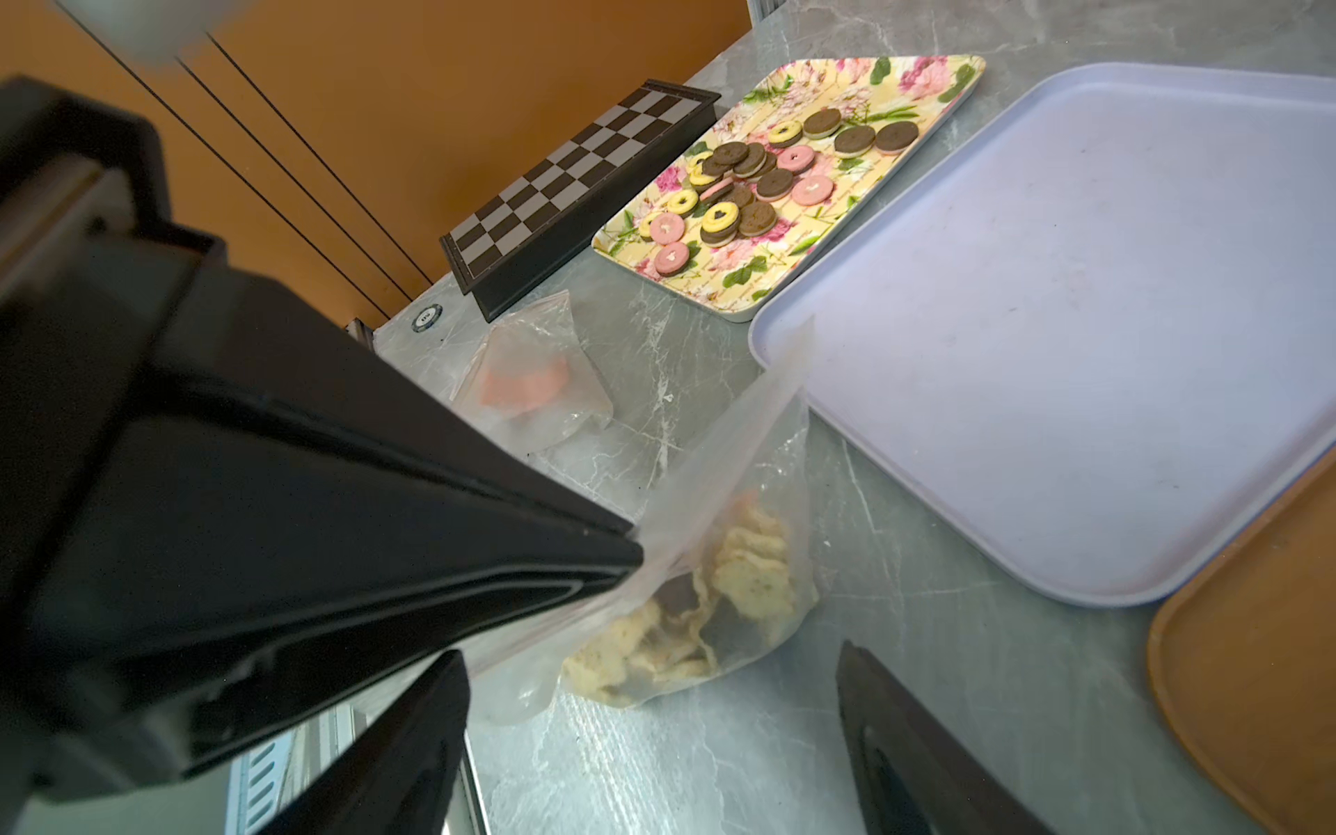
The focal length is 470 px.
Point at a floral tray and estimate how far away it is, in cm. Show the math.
Position in the image: (884, 91)
Endpoints: (662, 286), (902, 57)
Apparent size = sqrt((902 - 662)**2 + (286 - 57)**2) = 332 px
Real size ~ 29.2 cm
Distance = focal length * real size / apparent size = 470 * 29.2 / 332 = 41.3 cm
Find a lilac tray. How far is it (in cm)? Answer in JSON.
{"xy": [1078, 314], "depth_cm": 23.7}
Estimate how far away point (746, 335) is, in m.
0.326
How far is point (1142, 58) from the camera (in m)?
0.322
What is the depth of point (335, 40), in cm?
48.7
